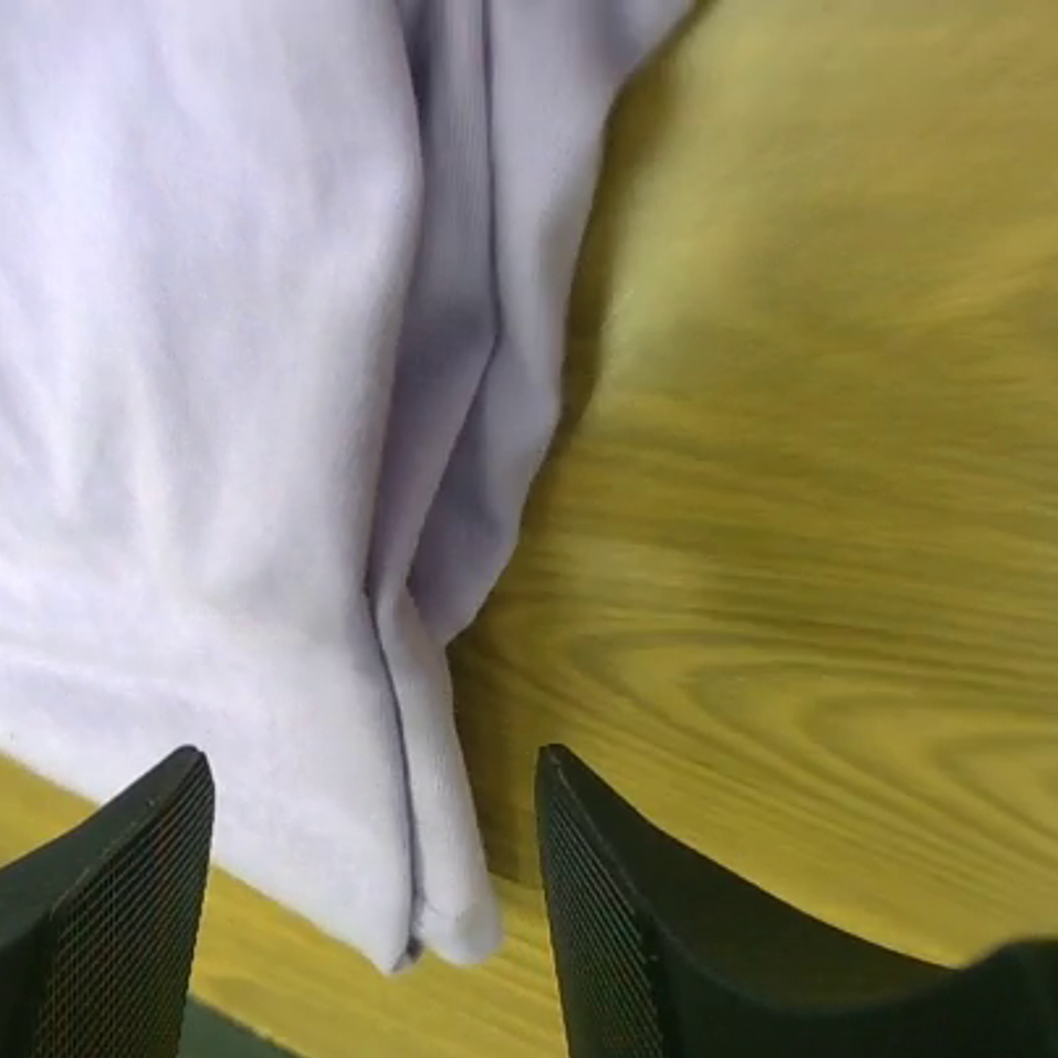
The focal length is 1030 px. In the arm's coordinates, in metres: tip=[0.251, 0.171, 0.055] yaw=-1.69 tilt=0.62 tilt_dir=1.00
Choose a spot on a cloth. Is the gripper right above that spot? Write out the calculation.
Cloth: pixel (85, 354)
Going straight down, the gripper lands at: (520, 613)
Gap right in the image ≈ -0.068 m
Gap up in the image ≈ 0.042 m
Image right, in the arm's axes = (cos(yaw), sin(yaw)) = (cos(-1.69), sin(-1.69)) = (-0.119, -0.993)
Image up, in the arm's axes = (-sin(yaw), cos(yaw)) = (0.993, -0.119)
Move = gap right × image right + gap up × image up = -0.068 × (-0.119, -0.993) + 0.042 × (0.993, -0.119) = (0.050, 0.063) m
Target = tip + move = (0.251, 0.171) + (0.050, 0.063) = (0.301, 0.234) m
Length of the move = √(0.050² + 0.063²) = 0.080 m
Lined up (within 0.02 m)? 0.080 ≥ 0.02, so no
